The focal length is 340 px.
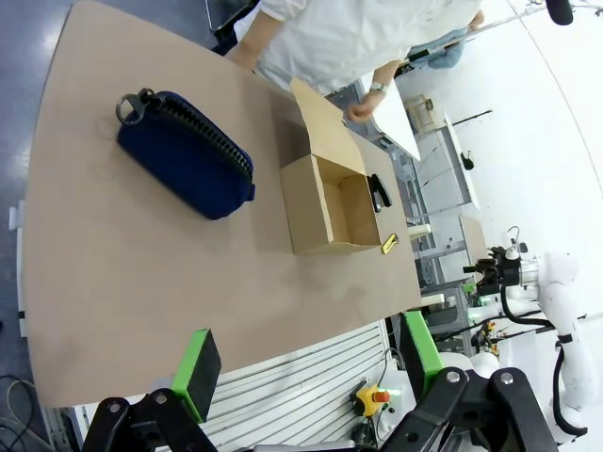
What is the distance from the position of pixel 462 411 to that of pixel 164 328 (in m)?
0.40

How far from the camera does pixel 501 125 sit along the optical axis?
3.64m

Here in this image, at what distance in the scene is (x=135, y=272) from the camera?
1.308 feet

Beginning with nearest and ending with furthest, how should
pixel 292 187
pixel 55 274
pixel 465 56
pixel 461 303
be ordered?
pixel 55 274 < pixel 292 187 < pixel 461 303 < pixel 465 56

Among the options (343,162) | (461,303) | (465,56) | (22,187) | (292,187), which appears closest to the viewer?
(292,187)

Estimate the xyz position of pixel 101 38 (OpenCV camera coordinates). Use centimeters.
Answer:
(-31.7, -30.5, 41.3)

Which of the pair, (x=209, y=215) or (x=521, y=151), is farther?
(x=521, y=151)

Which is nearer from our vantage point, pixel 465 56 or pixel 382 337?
pixel 382 337

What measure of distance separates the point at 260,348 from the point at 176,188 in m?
0.29

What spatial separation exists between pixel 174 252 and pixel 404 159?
4.13 meters

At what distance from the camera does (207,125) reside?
431mm

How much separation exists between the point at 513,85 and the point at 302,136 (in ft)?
13.61

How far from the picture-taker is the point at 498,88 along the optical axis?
3.63m

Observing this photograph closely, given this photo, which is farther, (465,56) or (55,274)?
(465,56)

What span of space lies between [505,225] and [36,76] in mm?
4499

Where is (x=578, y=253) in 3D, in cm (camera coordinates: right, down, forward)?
(326.8, 27.0, 308.6)

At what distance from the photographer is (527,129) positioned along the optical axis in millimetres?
3447

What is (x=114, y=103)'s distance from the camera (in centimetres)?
42.2

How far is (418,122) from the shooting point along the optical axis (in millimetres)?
4015

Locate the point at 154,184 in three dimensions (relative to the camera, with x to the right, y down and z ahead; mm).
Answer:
(-210, -67, 453)

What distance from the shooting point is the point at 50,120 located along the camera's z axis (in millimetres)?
335

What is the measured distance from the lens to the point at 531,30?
10.697 feet

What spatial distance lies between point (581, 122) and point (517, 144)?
3.141 ft
